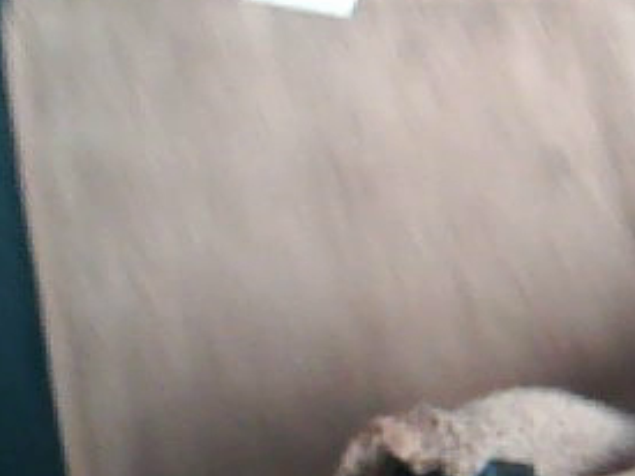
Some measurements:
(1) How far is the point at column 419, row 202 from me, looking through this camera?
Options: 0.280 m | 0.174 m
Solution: 0.280 m
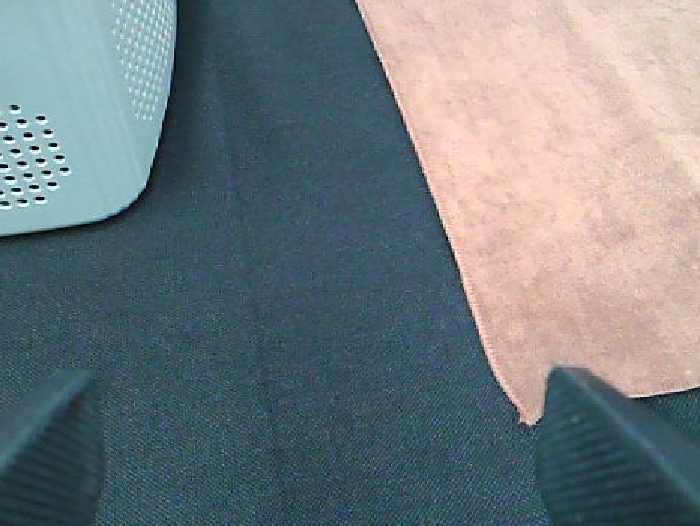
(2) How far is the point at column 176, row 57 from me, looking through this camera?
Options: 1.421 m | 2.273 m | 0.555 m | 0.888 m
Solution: 0.555 m
